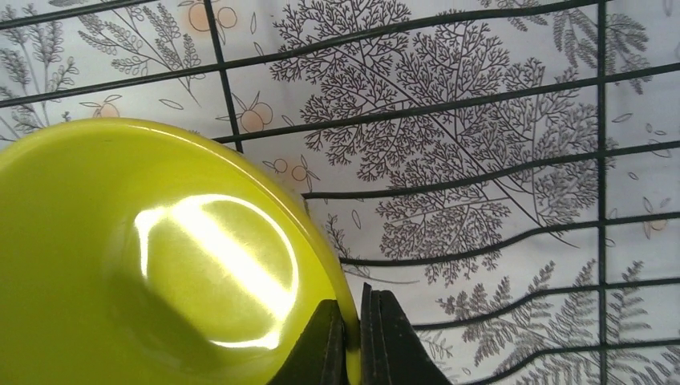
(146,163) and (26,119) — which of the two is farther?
(26,119)

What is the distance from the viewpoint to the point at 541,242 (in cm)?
15.4

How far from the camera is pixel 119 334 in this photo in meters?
0.128

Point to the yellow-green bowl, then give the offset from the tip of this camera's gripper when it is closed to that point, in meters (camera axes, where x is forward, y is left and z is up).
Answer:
(160, 265), offset (0.039, 0.073, 0.007)

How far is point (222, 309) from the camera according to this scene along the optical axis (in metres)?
0.136

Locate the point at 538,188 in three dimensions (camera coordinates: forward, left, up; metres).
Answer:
(0.149, -0.086, 0.003)

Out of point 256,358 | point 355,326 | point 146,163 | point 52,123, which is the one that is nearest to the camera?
point 355,326

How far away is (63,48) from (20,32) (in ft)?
0.063

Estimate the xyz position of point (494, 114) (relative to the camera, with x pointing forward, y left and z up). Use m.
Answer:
(0.144, -0.064, 0.034)

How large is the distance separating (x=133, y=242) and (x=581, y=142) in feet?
0.611

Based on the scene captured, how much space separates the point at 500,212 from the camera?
15.2 cm

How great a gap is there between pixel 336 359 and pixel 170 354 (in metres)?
0.106

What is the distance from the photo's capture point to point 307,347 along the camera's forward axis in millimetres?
62

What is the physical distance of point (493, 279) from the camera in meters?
0.159

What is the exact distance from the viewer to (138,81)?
5.91 inches

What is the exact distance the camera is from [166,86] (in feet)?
0.492

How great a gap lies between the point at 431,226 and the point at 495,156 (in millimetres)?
41

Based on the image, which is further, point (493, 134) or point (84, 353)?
point (493, 134)
